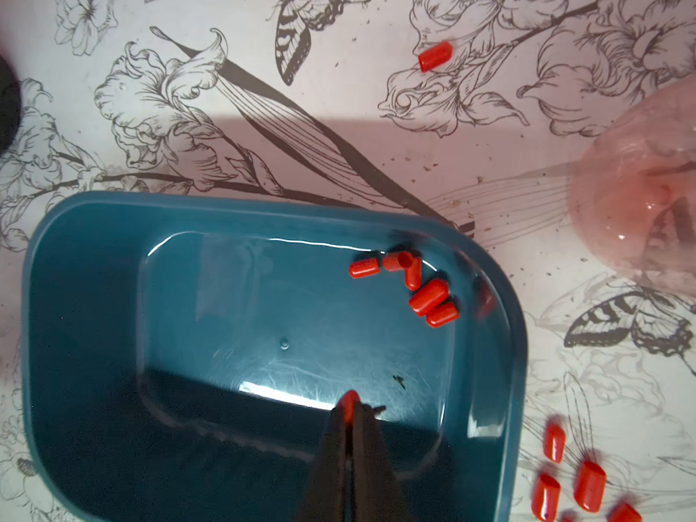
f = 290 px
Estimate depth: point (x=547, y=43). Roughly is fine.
Around 16 centimeters

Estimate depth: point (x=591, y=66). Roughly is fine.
Around 16 centimeters

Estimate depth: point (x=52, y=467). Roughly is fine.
Around 17 centimeters

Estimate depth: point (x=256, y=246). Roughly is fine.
Around 20 centimeters

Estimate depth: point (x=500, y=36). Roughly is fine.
Around 16 centimeters

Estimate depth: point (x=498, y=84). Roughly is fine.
Around 16 centimeters

